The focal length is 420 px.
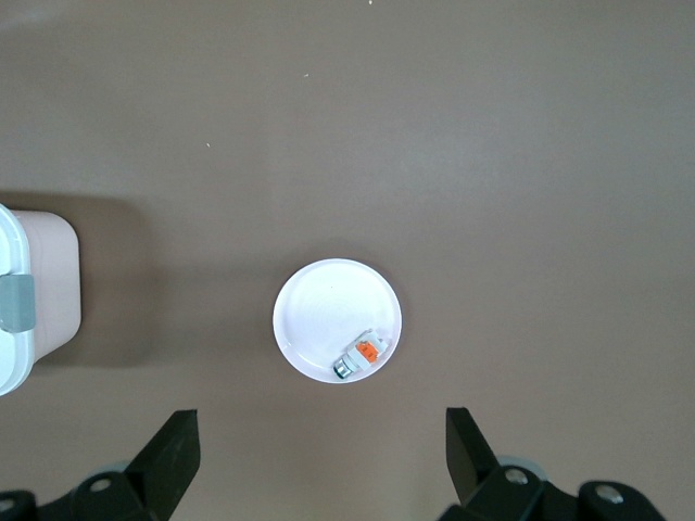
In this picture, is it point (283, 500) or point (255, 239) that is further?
point (283, 500)

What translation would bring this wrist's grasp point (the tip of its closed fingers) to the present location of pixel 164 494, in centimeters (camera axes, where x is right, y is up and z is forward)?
(-4.3, -0.8, -4.2)

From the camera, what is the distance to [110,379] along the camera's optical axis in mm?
638

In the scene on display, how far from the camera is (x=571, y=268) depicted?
1.987ft

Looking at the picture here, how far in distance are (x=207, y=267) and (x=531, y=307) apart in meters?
0.48

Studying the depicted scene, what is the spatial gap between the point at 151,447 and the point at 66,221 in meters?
0.61

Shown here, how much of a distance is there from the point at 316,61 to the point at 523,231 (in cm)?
37.6

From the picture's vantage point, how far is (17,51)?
57.9 centimetres

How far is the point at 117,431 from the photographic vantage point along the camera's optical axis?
649 mm

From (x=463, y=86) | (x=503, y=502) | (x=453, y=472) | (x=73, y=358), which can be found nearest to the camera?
(x=503, y=502)

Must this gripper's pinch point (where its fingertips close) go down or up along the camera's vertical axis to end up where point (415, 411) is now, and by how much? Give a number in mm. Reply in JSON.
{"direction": "down", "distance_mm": 168}

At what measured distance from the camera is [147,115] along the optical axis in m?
0.59

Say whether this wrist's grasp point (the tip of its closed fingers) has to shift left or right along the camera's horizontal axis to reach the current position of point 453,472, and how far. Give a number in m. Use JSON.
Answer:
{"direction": "right", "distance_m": 0.045}

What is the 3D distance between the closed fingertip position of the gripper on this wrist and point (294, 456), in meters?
0.55

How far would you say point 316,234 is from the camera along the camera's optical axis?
60.6 centimetres

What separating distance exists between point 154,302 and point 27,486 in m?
0.37

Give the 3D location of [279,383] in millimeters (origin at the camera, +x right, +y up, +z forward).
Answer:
(-106, -184, 635)

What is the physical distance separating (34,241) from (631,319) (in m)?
0.81

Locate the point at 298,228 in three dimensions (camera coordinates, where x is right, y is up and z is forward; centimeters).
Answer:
(-7.4, 4.9, 60.5)

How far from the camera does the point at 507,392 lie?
63.1cm

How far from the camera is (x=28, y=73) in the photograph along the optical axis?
1.909 ft

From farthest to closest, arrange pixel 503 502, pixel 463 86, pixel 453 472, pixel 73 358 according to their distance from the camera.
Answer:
pixel 73 358 → pixel 463 86 → pixel 453 472 → pixel 503 502

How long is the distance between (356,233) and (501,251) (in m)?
0.21

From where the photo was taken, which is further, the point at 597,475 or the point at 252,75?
the point at 597,475

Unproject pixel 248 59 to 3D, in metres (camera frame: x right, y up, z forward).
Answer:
(-0.140, 0.280, 0.575)

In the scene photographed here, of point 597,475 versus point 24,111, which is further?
point 597,475

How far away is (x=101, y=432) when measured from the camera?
64.9 centimetres
